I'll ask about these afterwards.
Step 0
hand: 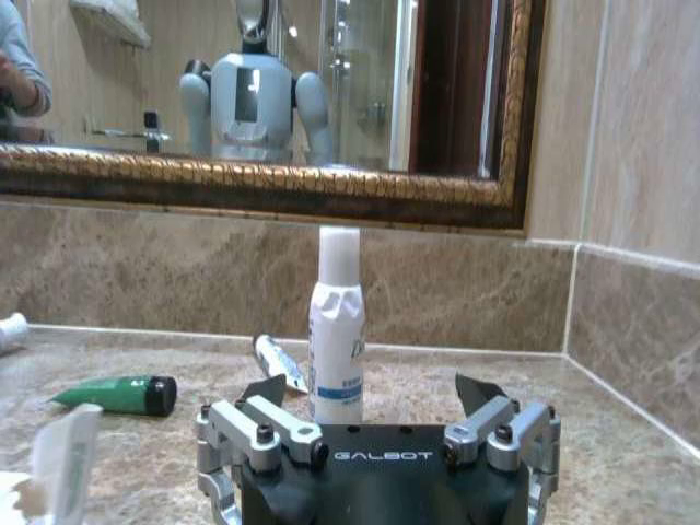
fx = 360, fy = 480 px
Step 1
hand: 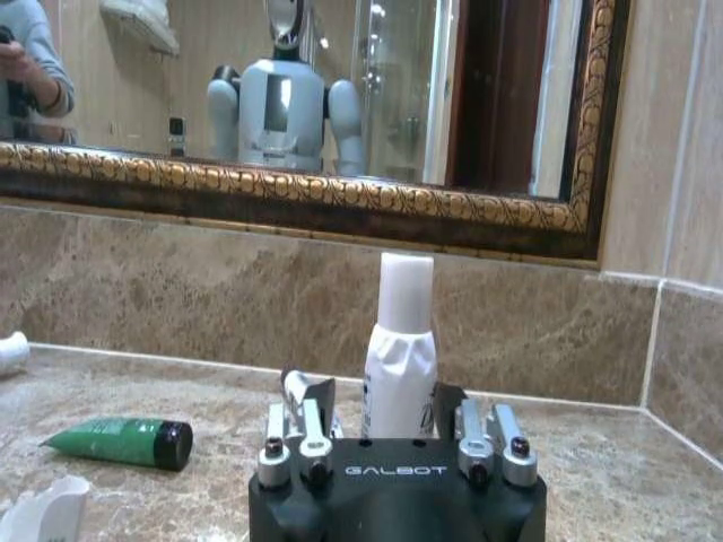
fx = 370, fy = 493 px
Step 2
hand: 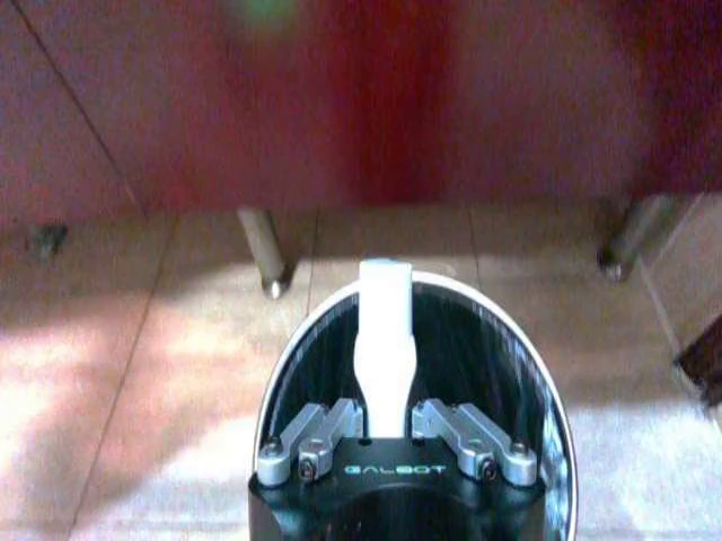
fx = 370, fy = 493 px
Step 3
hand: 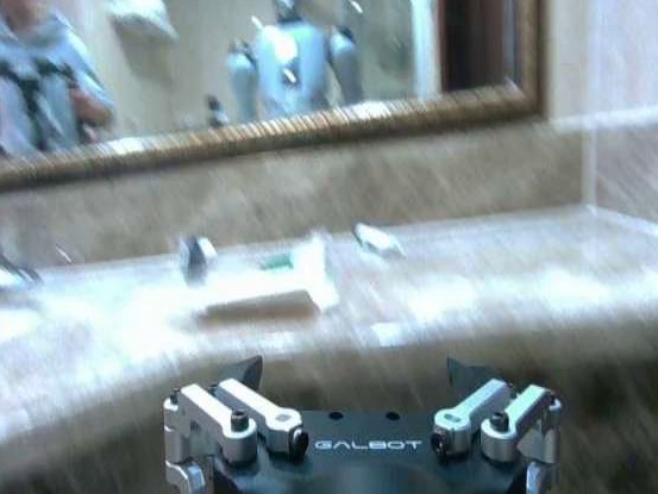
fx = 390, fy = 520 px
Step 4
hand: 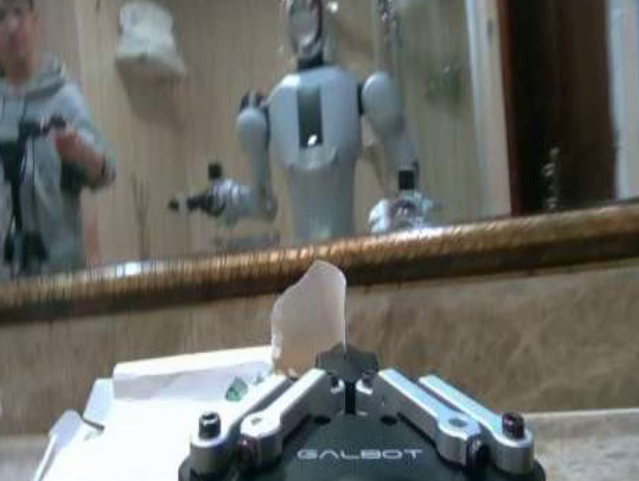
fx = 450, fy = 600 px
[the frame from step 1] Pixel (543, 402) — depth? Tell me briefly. Approximately 437 mm.
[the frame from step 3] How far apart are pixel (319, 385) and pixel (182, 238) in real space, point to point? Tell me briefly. About 382 mm apart.
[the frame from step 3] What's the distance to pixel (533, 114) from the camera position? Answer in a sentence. It's roughly 571 mm from the lens.
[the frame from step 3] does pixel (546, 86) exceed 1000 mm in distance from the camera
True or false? False
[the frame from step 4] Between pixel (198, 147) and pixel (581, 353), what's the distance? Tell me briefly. Approximately 1546 mm.
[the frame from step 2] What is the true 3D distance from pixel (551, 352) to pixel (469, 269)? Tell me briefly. 171 mm or so.
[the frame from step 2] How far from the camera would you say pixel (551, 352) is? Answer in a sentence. That's 599 mm.
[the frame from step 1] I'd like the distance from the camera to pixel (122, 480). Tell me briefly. 254 mm.
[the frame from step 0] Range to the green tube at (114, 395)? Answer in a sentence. It's roughly 309 mm from the lens.
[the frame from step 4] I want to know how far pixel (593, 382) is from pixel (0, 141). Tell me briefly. ~1260 mm
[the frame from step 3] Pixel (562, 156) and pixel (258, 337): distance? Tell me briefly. Best guess: 461 mm.
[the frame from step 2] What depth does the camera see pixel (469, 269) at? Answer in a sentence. The camera is 678 mm from pixel (469, 269).
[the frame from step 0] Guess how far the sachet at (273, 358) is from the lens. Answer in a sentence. I'd estimate 392 mm.
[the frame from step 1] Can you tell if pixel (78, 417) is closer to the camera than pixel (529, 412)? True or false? True
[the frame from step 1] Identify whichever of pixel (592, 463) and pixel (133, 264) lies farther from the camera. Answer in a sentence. I think pixel (133, 264).
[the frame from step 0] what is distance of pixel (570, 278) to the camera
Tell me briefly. 495 mm or so.
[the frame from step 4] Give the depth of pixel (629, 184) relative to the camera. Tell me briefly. Maybe 503 mm.
